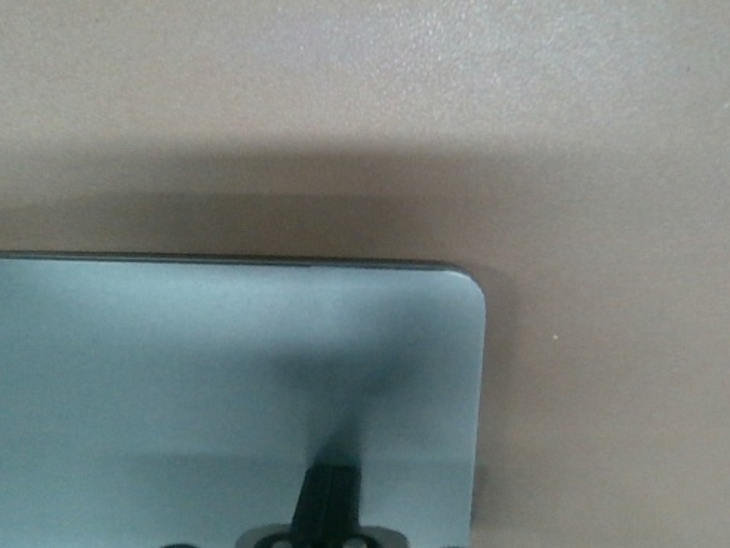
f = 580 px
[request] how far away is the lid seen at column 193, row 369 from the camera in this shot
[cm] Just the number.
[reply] 15.3
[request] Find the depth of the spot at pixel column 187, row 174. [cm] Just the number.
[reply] 15.0
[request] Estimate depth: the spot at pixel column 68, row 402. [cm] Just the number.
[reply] 15.9
